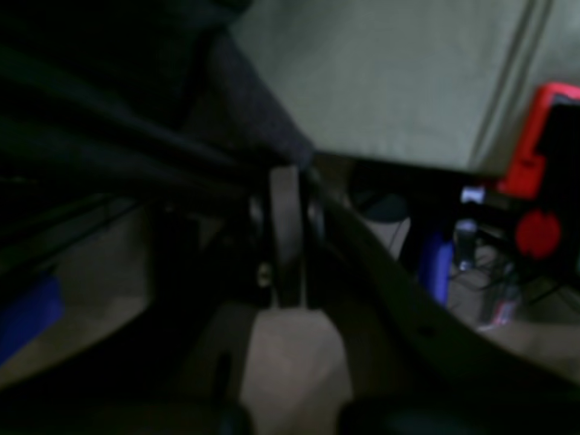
Prompt: Estimate the camera's range to the spot at (525,308). Report lengths in mm.
Response: 964 mm

Prompt: Tell me the distance from the camera to the spot at (353,100). Report lengths in mm.
Response: 153 mm

Prompt: Does the camera see the spot at (275,362) from a shorter distance than the spot at (412,132)? Answer yes or no.
Response: no

Prompt: From this vantage point, how far off is the spot at (367,141), in mm?
Response: 158 mm

